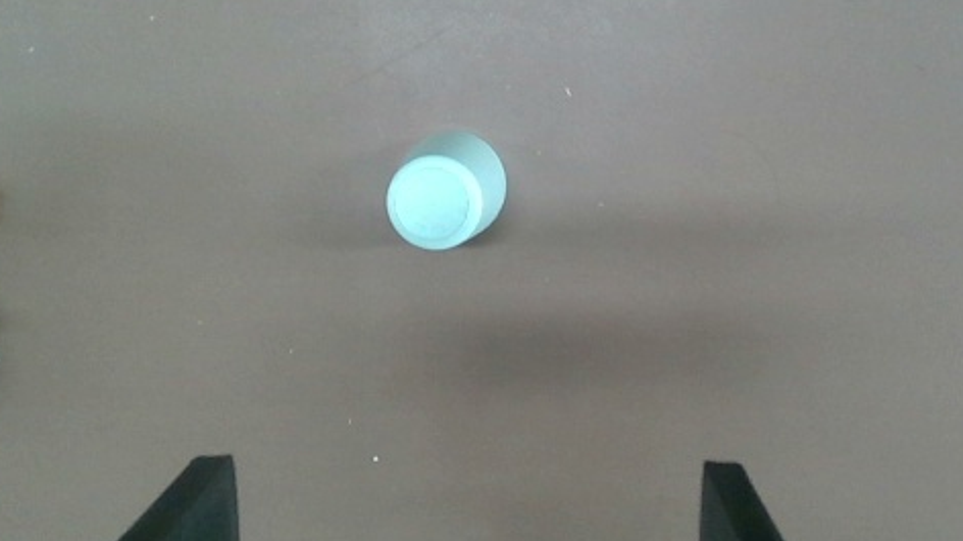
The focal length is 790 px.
To grasp the light blue cup @ (449,188), the jaws have to slide left.
In the wrist view, the vertical jog that puts the tool tip in line with the light blue cup @ (449,188) is 3 cm up.
Moving straight along its axis, the tool tip reaches the level of the light blue cup @ (449,188) after 30 cm.
